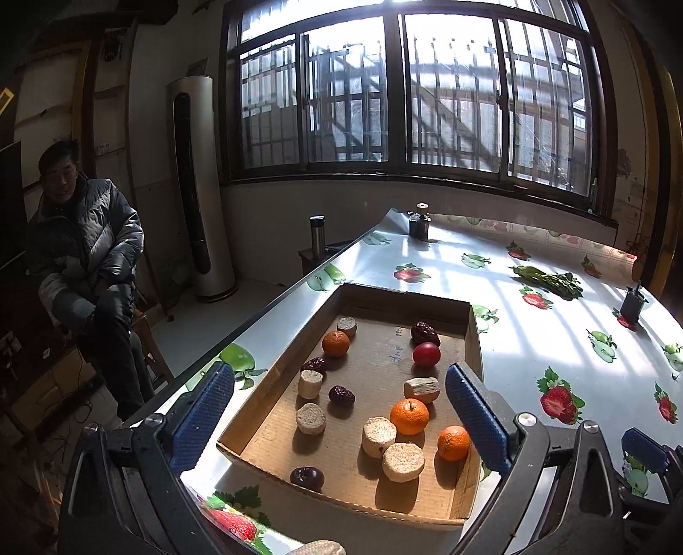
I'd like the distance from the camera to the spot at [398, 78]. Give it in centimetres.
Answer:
~114 centimetres
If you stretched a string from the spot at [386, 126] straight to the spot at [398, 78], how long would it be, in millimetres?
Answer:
~325 millimetres
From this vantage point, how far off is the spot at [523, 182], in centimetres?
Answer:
~109 centimetres
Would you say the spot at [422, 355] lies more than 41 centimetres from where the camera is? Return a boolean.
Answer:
false
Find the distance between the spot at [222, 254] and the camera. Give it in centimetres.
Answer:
~186 centimetres
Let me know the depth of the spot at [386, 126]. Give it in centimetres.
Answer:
~133 centimetres
